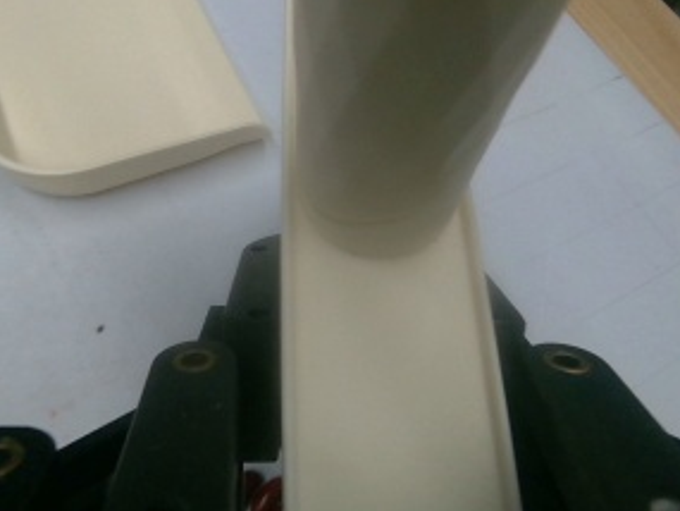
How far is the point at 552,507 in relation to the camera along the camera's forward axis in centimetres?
6.2

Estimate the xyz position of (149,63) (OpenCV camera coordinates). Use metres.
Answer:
(-0.082, -0.082, 0.218)

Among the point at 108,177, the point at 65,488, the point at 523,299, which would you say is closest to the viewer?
the point at 65,488

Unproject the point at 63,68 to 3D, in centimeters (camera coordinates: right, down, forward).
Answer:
(-11.5, -7.8, 20.9)

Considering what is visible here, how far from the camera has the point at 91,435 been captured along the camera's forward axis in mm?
69

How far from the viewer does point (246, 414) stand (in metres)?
0.07

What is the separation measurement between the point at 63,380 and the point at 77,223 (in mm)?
57

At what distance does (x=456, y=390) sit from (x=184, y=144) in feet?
0.48

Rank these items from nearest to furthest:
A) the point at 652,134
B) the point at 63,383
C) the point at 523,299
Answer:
the point at 63,383 < the point at 523,299 < the point at 652,134

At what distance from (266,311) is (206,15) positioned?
0.654ft

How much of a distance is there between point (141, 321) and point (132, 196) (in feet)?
0.16

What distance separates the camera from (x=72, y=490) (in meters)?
0.06

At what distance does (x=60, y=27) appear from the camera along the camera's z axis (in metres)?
0.22

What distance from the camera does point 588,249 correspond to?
0.732 ft

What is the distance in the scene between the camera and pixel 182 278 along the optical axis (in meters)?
0.18

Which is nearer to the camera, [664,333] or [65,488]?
[65,488]

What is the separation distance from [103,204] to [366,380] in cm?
15.2

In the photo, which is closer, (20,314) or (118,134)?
(20,314)

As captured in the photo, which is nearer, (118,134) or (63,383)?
(63,383)

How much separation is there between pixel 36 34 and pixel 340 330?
21.5cm

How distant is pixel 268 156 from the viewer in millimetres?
212

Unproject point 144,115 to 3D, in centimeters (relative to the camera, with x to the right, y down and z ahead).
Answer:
(-7.9, -5.7, 20.6)

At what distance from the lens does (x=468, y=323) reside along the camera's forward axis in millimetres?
80
